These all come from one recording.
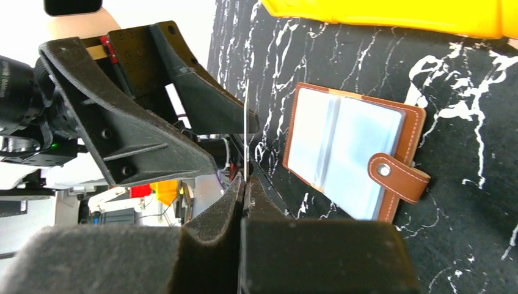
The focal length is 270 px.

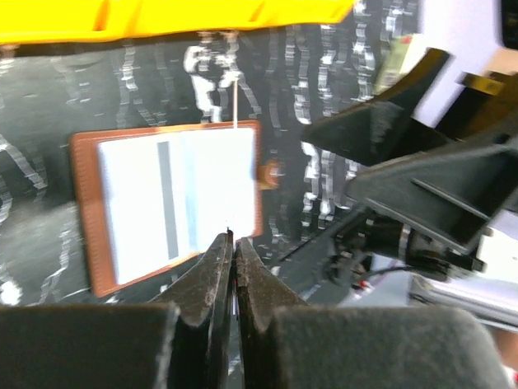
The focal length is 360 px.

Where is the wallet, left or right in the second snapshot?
Left
